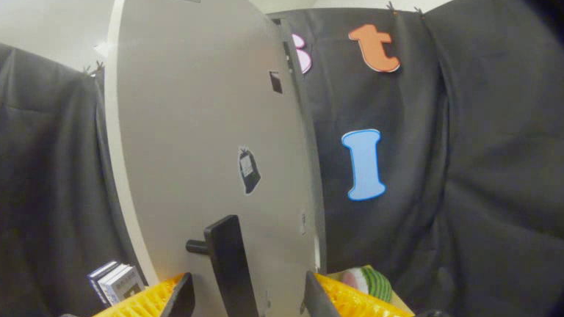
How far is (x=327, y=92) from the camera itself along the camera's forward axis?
848 mm

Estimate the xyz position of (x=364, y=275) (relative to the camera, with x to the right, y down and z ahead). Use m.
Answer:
(0.273, 0.410, 0.642)

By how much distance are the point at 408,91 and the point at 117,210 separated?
1.27 meters

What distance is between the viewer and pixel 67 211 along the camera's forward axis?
590mm

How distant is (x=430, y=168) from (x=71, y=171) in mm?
1386

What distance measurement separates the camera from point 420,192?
841 millimetres

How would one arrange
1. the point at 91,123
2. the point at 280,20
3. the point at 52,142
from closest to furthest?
the point at 280,20, the point at 52,142, the point at 91,123

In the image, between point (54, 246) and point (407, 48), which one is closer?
point (54, 246)

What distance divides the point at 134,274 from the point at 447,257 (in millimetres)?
1259

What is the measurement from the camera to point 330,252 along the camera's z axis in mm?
908

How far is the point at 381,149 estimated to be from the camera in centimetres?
84.7

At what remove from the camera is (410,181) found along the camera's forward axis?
835 millimetres

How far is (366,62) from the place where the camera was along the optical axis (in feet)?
2.70

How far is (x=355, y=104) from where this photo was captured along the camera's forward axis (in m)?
0.84

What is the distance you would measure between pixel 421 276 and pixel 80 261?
1480mm

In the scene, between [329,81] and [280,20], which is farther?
[329,81]

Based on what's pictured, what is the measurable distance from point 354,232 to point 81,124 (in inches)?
48.38

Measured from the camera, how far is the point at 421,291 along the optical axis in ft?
2.88

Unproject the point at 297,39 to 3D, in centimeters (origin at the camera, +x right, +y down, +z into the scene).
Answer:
(7.3, -54.6, 84.8)

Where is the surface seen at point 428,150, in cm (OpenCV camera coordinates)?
(56.3, -5.2, 80.3)

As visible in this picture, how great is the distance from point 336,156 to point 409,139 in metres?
0.30

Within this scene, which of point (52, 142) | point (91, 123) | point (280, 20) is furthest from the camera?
point (91, 123)

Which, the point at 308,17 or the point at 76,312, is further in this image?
the point at 308,17
